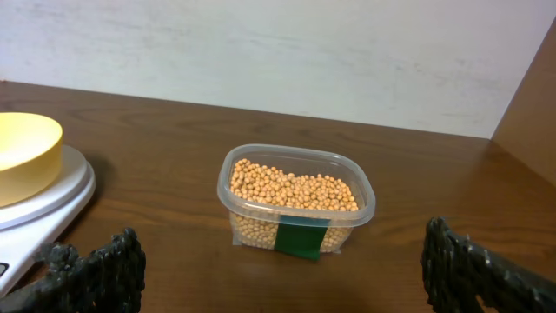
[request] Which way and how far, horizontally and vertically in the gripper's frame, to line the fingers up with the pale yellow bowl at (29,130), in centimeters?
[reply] 26.6 to the left, 3.0 down
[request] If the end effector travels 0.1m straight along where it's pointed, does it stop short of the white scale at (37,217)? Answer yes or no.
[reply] yes
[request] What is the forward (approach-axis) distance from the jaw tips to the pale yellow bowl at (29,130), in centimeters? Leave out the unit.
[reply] 21.1
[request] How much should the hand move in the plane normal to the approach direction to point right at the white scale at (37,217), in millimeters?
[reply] 225 to the left, 92 down
